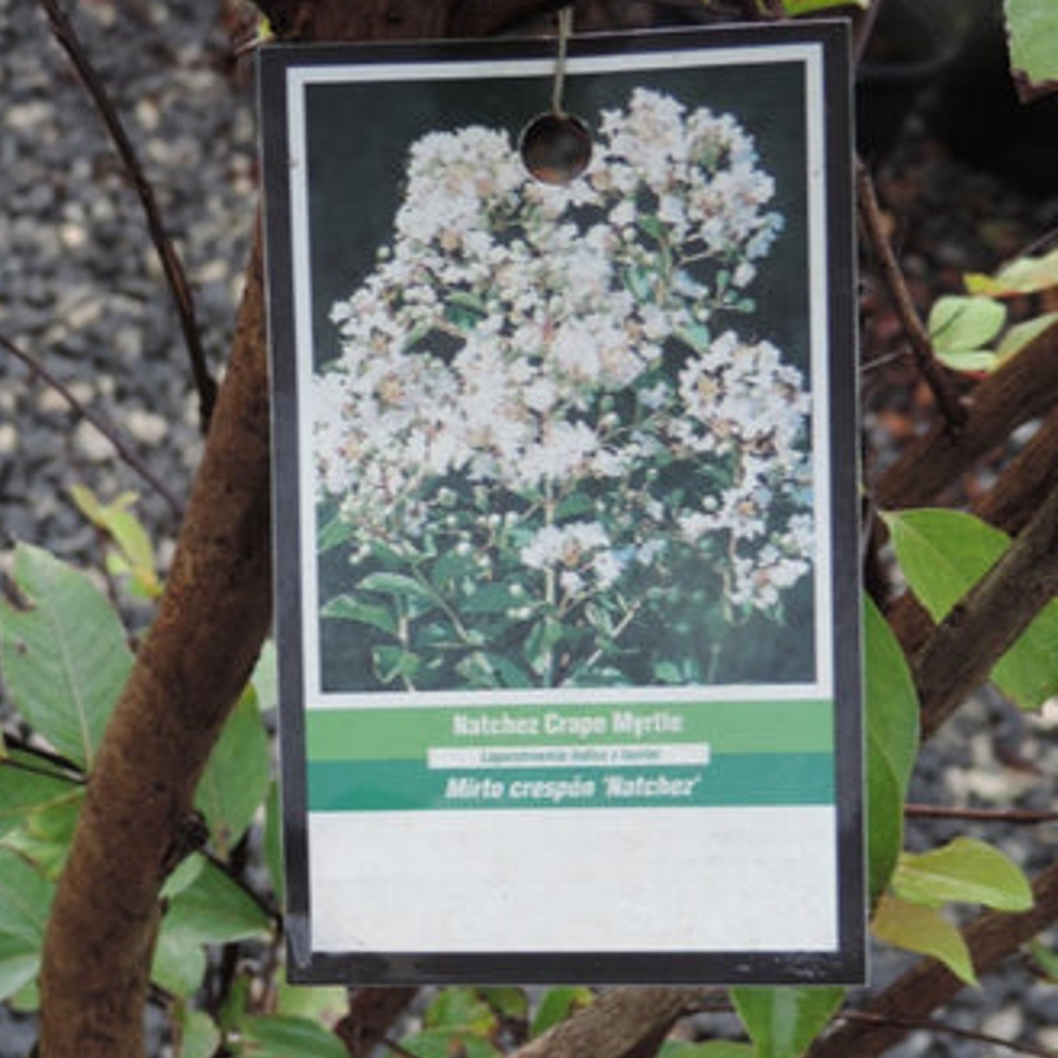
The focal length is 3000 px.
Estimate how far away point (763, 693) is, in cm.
54.8
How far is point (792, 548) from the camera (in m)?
0.541
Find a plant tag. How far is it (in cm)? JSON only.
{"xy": [570, 506], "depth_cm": 54.4}
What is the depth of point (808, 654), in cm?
54.5
